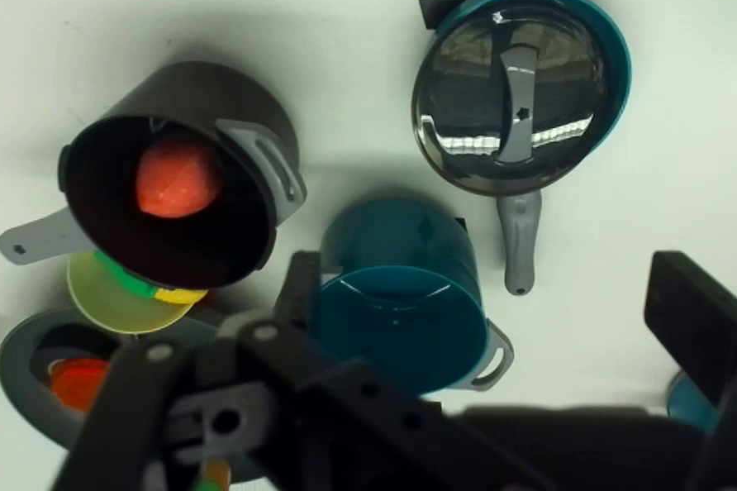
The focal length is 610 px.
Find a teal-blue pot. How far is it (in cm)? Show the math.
Position in the image: (402, 243)
Opposite edges: (359, 203), (432, 390)
Apparent size = √((432 − 359)² + (390 − 203)²) = 201 px
True size ≈ 13.2 cm
Distance from the camera = focal length × true size / apparent size = 610 × 13.2 / 201 = 40.1 cm
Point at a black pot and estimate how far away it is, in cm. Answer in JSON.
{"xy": [204, 90], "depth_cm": 31.7}
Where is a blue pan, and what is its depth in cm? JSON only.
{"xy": [620, 64], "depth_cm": 31.9}
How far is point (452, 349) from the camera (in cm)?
40.2
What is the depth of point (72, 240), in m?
0.35
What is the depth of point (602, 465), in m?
0.09
